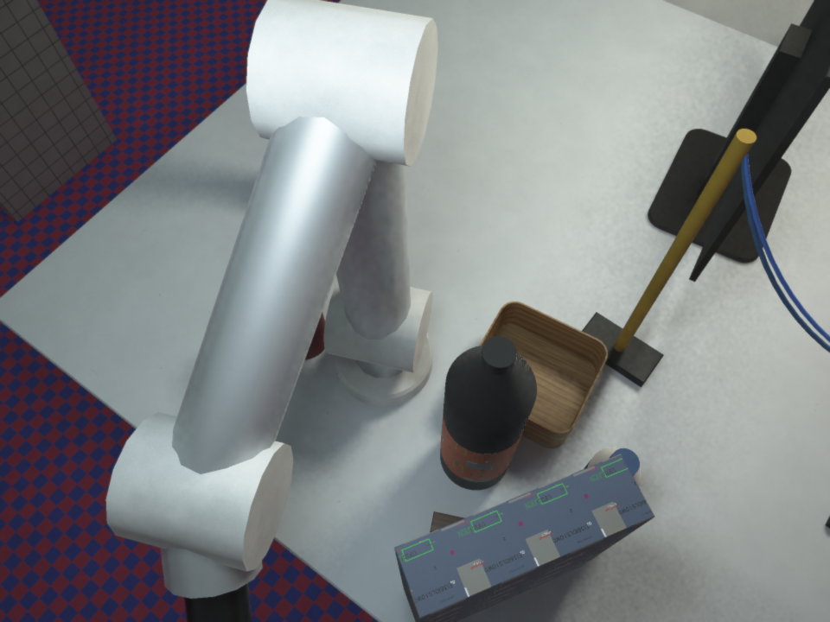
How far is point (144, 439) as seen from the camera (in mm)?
503

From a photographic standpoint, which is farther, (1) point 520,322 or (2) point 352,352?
(1) point 520,322

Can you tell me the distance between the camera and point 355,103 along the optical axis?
428mm

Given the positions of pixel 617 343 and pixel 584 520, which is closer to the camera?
pixel 584 520

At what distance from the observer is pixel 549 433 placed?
805mm

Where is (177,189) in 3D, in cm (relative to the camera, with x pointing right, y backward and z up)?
(-37.4, -105.5, 19.2)

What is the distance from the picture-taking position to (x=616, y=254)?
98.9cm

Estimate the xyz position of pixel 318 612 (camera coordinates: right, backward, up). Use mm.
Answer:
(-207, -1438, -649)

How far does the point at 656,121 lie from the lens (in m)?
1.113

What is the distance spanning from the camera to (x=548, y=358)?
2.974 feet

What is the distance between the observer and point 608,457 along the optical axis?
727 mm

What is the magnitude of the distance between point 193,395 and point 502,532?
25.9cm

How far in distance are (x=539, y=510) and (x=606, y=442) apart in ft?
1.162

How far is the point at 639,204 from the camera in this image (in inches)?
40.64

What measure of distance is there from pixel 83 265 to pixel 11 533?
89.3 cm

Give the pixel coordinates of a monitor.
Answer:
(775, 131)

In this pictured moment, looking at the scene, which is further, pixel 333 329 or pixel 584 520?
pixel 333 329

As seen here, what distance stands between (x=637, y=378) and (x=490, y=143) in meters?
0.454
